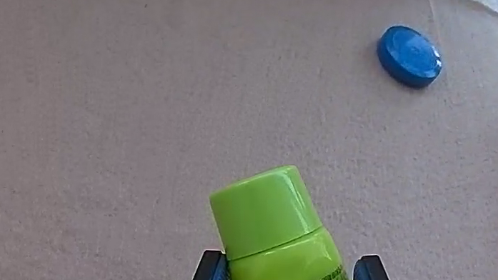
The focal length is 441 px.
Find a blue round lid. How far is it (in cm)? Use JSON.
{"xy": [409, 56], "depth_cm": 29.8}
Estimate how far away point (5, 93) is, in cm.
19.3
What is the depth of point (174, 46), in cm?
24.6
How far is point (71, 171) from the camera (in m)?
0.189
